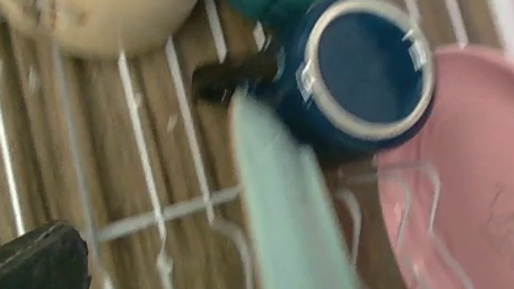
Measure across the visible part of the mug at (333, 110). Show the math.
Real size ≈ 6.8 cm
Edge pixels: (290, 31), (359, 157)
Apparent size = √((359 − 290)² + (157 − 31)²) = 144 px
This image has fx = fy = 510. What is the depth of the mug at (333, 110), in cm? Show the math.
Distance from the camera = focal length × real size / apparent size = 510 × 6.8 / 144 = 24.1 cm
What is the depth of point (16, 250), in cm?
7.8
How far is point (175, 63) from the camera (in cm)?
30.7
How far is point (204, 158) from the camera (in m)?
0.301
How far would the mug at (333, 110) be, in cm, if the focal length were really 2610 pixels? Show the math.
Distance from the camera = focal length × real size / apparent size = 2610 × 6.8 / 144 = 123.2 cm
